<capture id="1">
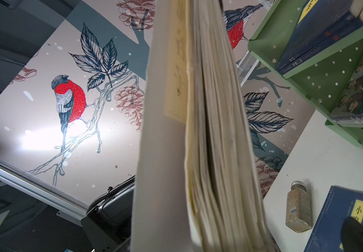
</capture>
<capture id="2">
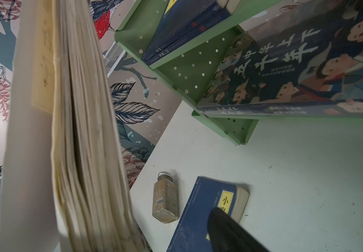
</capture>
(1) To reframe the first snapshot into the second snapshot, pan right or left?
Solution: Right.
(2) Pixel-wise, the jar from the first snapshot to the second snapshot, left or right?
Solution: Left.
